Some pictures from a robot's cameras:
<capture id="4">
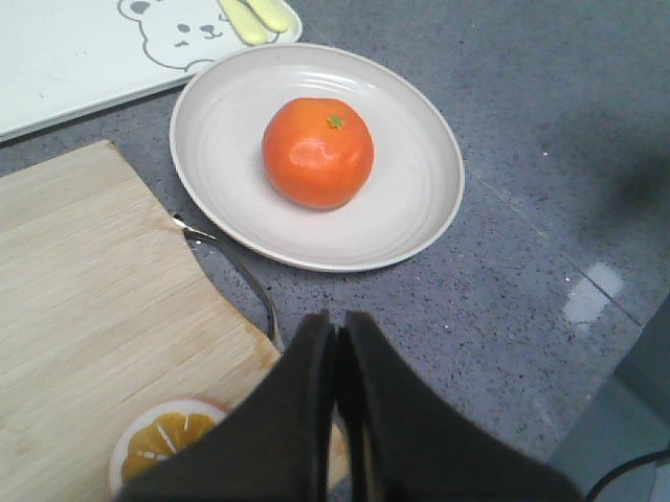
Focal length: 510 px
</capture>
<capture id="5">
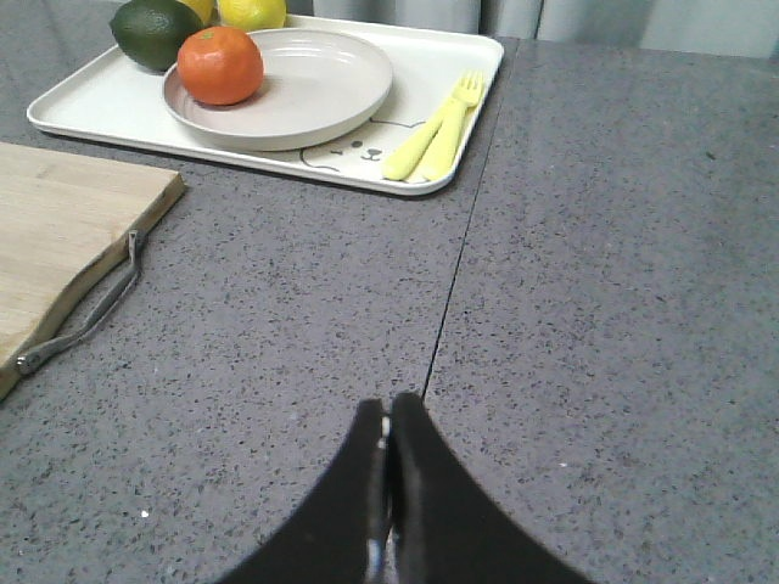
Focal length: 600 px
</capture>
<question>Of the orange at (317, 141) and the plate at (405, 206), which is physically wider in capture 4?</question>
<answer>The plate.</answer>
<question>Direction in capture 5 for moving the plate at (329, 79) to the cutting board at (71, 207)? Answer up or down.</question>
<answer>Down.</answer>
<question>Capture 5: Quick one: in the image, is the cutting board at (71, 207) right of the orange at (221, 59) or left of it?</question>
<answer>Left.</answer>
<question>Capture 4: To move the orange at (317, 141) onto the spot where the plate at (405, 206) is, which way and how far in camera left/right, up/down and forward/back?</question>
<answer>Right: 6.0 centimeters, down: 3.6 centimeters and forward: 5.7 centimeters.</answer>
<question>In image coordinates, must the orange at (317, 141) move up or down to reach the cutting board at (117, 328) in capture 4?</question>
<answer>Down.</answer>
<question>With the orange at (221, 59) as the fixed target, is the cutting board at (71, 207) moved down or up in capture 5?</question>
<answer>Up.</answer>
